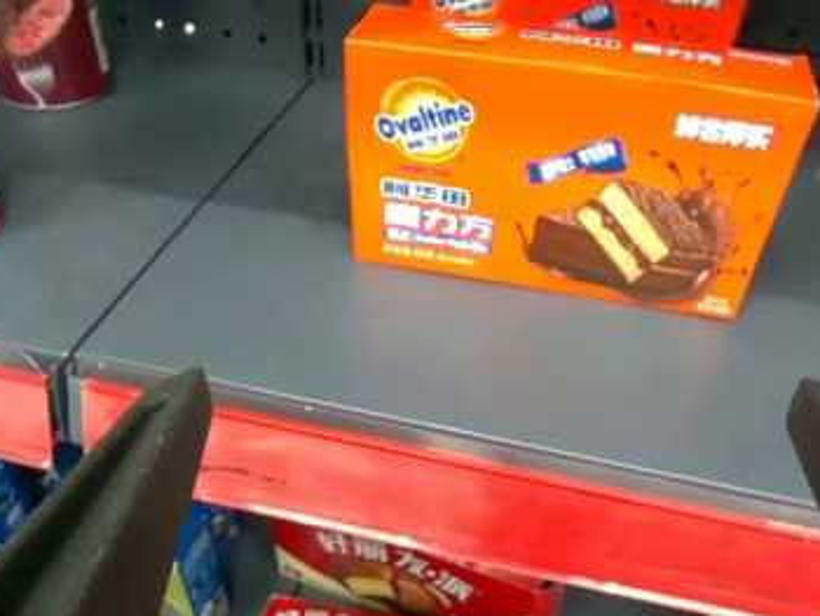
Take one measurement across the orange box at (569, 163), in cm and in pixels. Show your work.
Actual size ≈ 17.9 cm
Endpoints: (347, 136), (787, 190)
Size in pixels = sqrt((787 - 347)^2 + (190 - 136)^2) = 443 px
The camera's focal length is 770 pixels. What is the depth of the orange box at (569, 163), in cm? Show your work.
Distance = focal length * actual size / size in pixels = 770 * 17.9 / 443 = 31.1 cm
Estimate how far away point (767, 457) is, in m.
0.290
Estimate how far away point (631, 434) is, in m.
0.295
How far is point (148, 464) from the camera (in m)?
0.099
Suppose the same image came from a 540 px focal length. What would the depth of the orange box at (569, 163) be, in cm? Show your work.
Distance = focal length * actual size / size in pixels = 540 * 17.9 / 443 = 21.8 cm
